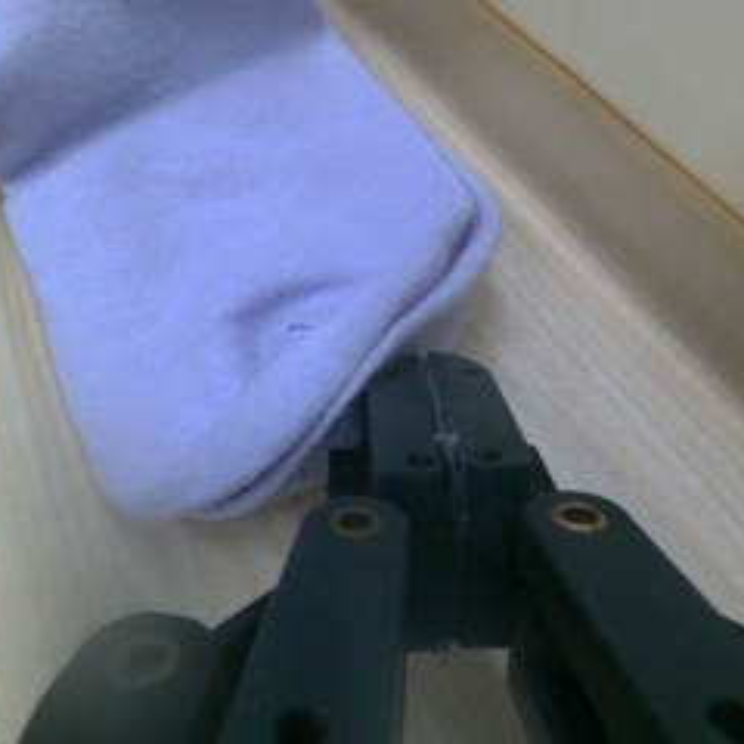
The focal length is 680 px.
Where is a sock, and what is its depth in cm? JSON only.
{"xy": [252, 227], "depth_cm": 12.3}
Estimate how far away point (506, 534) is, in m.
0.069
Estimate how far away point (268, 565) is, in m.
0.107
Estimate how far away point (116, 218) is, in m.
0.128
